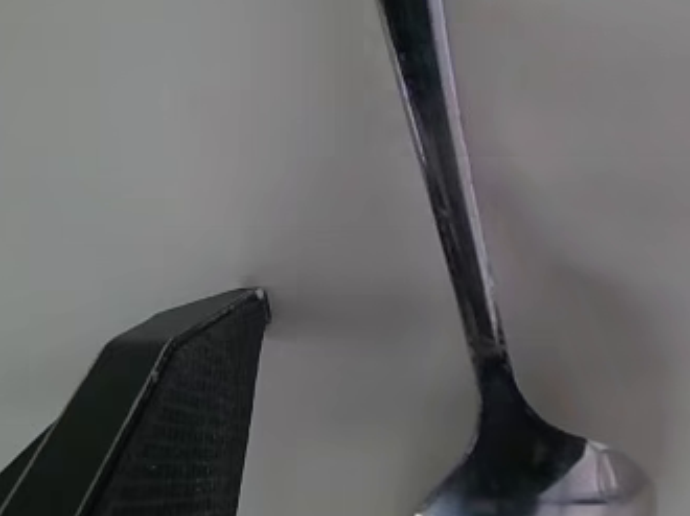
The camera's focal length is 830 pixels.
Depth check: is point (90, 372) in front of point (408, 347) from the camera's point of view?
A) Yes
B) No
A

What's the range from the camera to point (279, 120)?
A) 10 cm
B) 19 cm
A

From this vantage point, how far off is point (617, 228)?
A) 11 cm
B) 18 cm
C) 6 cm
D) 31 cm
A

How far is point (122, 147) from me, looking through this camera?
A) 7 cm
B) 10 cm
B

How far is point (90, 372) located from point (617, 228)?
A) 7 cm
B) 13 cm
A

